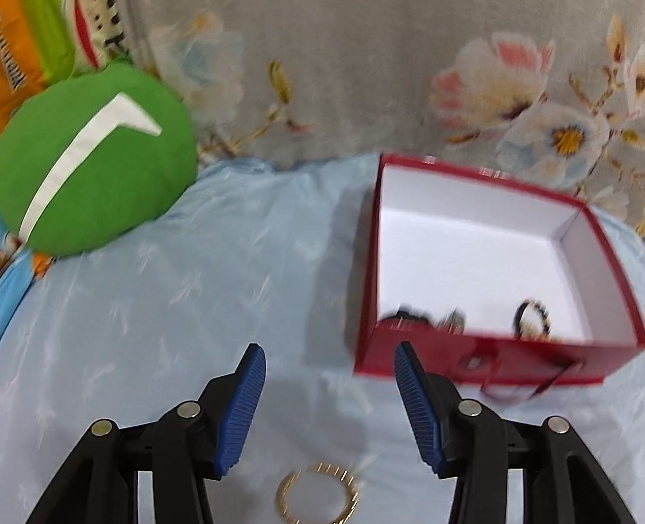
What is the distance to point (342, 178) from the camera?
18.08 inches

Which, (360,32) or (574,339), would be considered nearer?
(574,339)

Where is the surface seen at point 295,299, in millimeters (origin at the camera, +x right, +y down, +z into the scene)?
(-29, 41, 335)

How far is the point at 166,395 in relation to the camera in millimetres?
242

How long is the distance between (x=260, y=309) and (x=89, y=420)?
220 mm

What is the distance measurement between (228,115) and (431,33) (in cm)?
33.1

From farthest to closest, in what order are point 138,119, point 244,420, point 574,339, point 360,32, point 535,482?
1. point 138,119
2. point 360,32
3. point 574,339
4. point 244,420
5. point 535,482

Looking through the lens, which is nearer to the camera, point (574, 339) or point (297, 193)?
point (574, 339)

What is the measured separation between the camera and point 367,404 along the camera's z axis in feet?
0.831

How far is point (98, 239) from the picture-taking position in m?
0.371

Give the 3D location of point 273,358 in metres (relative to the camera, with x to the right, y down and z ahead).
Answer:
(-0.046, 0.090, 0.283)

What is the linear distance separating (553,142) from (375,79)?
0.314 metres

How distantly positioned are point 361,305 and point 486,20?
1.296 feet

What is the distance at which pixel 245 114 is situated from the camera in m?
0.447

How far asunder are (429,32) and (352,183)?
0.815ft

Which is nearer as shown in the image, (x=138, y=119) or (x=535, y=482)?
(x=535, y=482)

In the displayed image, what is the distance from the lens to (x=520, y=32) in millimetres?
263

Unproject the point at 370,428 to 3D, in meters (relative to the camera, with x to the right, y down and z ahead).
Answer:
(0.040, 0.141, 0.237)

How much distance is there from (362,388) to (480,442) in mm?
217

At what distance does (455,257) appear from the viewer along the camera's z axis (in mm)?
377

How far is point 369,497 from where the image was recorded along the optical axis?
0.191 m

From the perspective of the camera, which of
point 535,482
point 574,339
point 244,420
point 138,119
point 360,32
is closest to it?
point 535,482

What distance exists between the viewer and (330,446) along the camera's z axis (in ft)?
0.733
